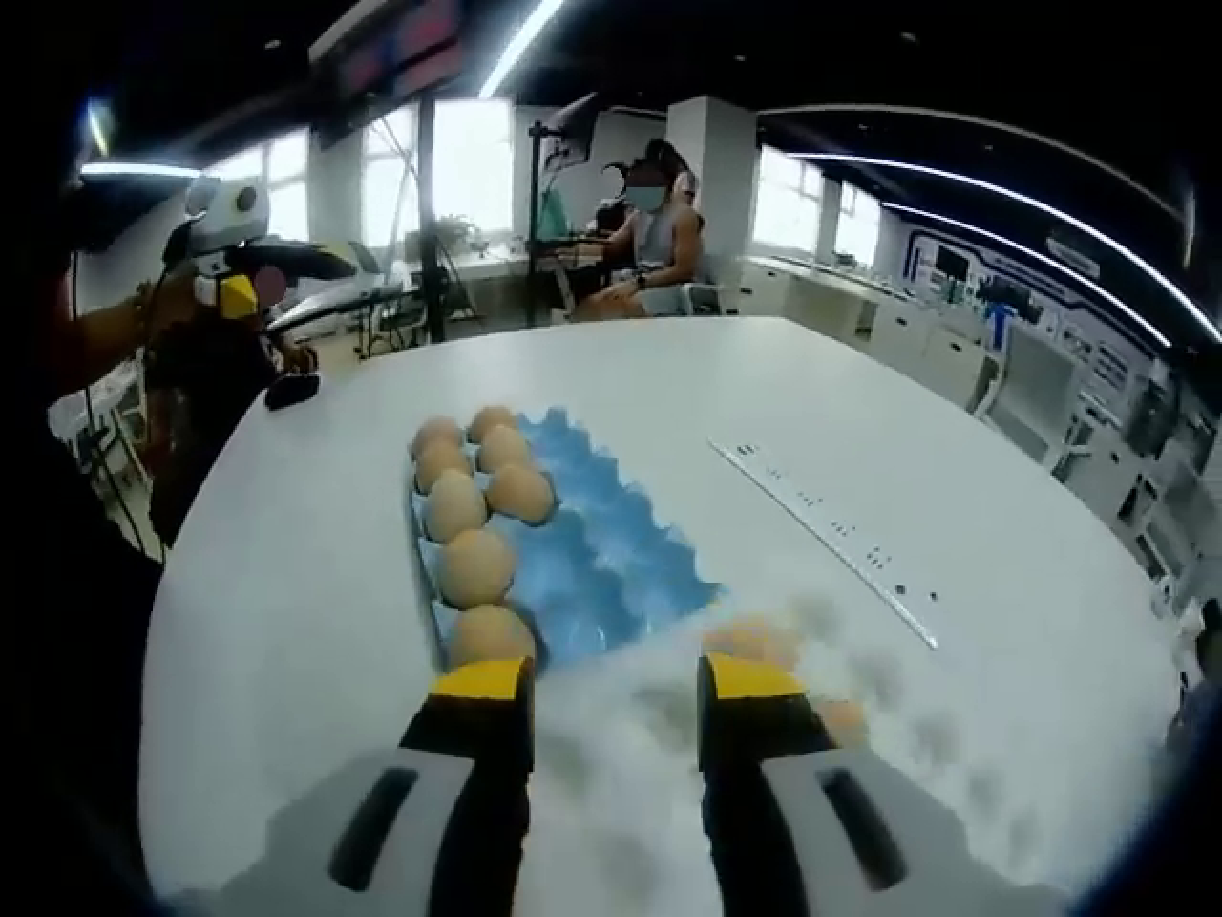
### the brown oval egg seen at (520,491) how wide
About 4.0 cm

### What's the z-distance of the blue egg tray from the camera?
About 20.7 cm

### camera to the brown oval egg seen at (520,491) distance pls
About 23.6 cm

